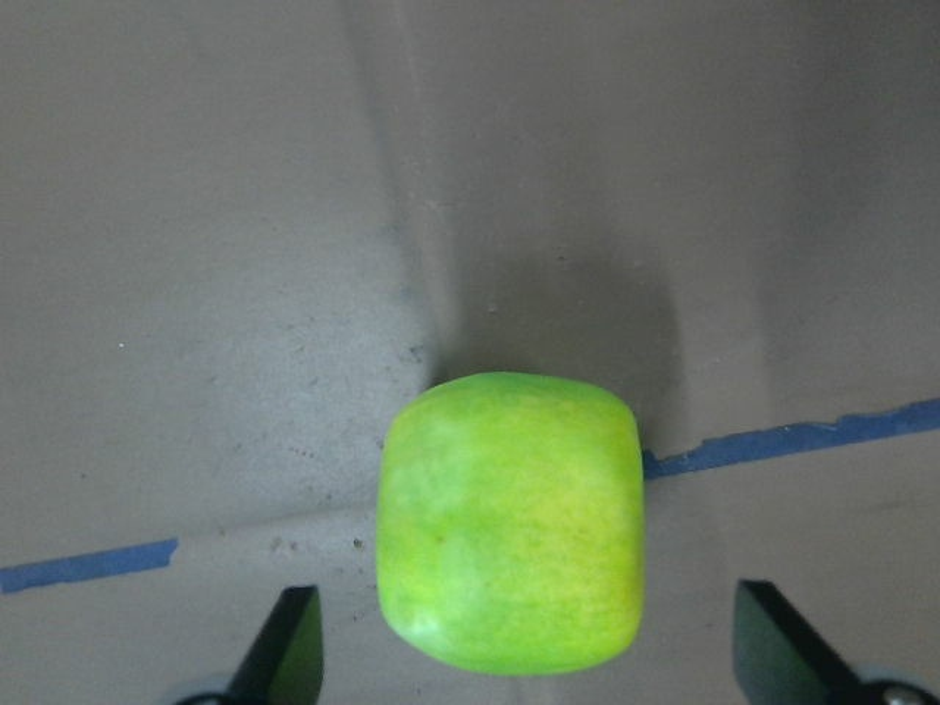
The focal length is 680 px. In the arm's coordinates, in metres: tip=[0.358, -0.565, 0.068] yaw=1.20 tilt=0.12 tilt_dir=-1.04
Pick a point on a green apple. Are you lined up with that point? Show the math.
Green apple: pixel (510, 517)
Where the gripper would land: (524, 602)
Offset right in the picture ≈ -0.003 m
Offset up in the picture ≈ 0.019 m
Picture right, in the arm's axes = (cos(yaw), sin(yaw)) = (cos(1.20), sin(1.20)) = (0.362, 0.932)
Picture up, in the arm's axes = (-sin(yaw), cos(yaw)) = (-0.932, 0.362)
Move = offset right × picture right + offset up × picture up = -0.003 × (0.362, 0.932) + 0.019 × (-0.932, 0.362) = (-0.019, 0.004) m
New position = tip + move = (0.358, -0.565) + (-0.019, 0.004) = (0.339, -0.561) m
Length of the move = √((-0.019)² + 0.004²) = 0.019 m
Lined up (within 0.02 m)? 0.019 < 0.02, so yes
